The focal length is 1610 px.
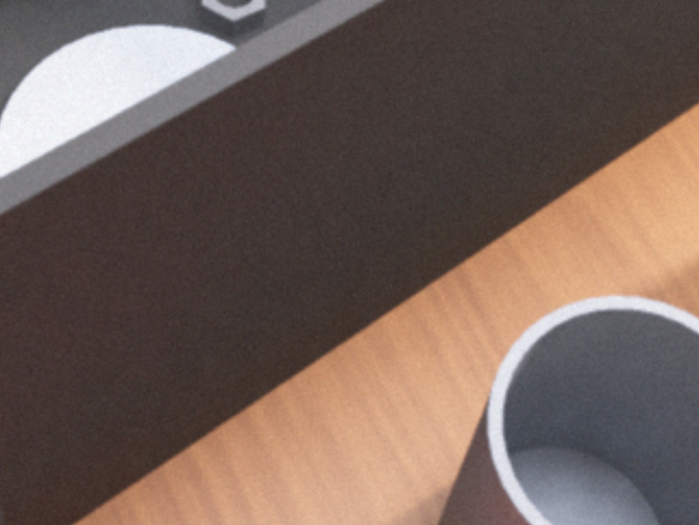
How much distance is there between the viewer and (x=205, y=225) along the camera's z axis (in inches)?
13.59

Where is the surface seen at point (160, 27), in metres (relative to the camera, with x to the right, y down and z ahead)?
(-0.058, -0.073, 0.506)

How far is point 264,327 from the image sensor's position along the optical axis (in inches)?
16.39

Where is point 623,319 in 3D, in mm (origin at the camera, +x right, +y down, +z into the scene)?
(65, 14, 381)

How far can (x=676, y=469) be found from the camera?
0.423 metres

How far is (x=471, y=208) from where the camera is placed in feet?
1.476

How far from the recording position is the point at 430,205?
0.426 meters

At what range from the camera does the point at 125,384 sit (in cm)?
38.5

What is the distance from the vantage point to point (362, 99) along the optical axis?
0.346 meters

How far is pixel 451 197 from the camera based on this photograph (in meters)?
0.432

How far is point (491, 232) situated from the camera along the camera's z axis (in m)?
0.479
